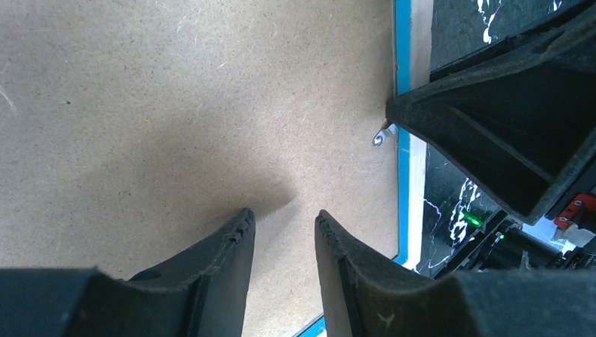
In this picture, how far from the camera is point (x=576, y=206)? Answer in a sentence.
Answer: In this image, the depth of point (x=576, y=206) is roughly 0.116 m.
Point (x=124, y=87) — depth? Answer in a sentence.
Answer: Seen from the camera, point (x=124, y=87) lies at a depth of 0.097 m.
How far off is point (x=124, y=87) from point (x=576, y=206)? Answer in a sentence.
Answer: The direct distance between point (x=576, y=206) and point (x=124, y=87) works out to 0.156 m.
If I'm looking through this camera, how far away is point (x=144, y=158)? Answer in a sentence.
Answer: Relative to the camera, point (x=144, y=158) sits at a depth of 0.109 m.
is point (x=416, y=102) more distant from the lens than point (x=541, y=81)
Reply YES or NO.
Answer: YES
